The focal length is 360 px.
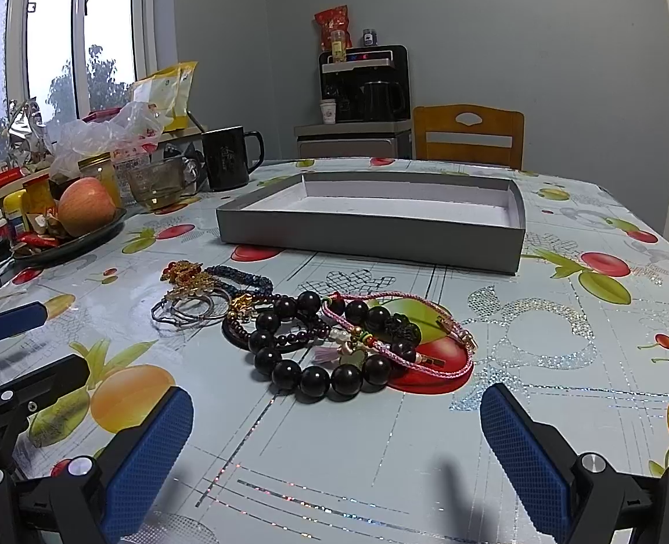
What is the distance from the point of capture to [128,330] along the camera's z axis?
22.2 cm

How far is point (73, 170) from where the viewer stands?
0.550 meters

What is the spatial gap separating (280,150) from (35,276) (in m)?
1.556

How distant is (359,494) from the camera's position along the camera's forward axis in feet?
0.363

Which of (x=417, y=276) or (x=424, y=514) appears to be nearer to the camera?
(x=424, y=514)

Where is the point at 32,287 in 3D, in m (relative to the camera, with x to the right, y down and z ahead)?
(-0.361, 0.013, 0.315)

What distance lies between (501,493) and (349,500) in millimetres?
56

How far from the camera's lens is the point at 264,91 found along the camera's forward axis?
1573 millimetres

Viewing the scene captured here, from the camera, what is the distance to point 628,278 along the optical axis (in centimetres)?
23.2

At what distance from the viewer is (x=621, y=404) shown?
0.124 m

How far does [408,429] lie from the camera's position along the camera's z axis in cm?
13.7

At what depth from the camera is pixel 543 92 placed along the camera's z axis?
3.814 feet

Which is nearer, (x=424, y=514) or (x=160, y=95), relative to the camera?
(x=424, y=514)

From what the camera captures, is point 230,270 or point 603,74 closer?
point 230,270

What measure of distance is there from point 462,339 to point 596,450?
0.096 metres

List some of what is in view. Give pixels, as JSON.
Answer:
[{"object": "large black bead bracelet", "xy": [314, 382]}, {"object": "pink cord bracelet", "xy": [414, 341]}]

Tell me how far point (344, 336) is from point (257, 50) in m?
1.720

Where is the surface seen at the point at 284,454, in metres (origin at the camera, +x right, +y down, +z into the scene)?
(-0.020, 0.073, 0.130)
